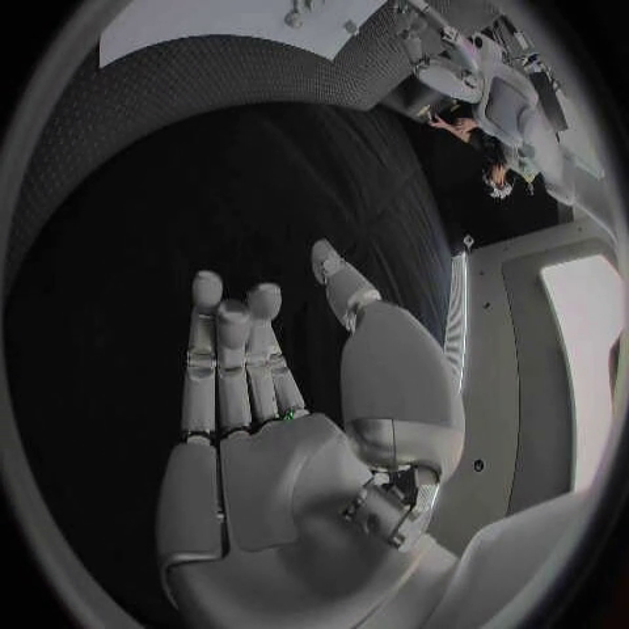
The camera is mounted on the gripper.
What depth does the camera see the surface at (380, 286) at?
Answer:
42.4 inches
